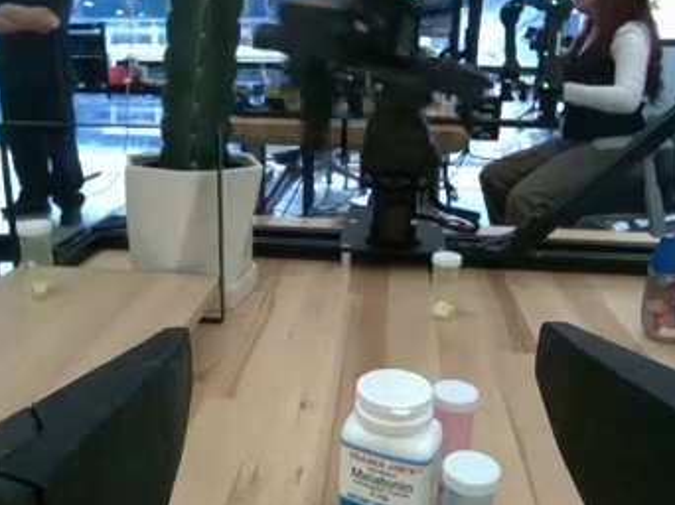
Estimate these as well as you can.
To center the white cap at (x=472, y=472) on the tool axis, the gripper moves 0.067 meters to the right and 0.146 meters down.
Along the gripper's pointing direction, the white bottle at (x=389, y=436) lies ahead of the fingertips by 0.167 meters.
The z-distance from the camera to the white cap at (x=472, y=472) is 0.296 meters.
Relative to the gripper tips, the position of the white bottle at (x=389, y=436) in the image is lower.
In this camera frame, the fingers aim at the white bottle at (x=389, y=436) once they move down.
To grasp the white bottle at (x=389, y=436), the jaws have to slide right.
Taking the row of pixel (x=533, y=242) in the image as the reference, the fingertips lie below it.
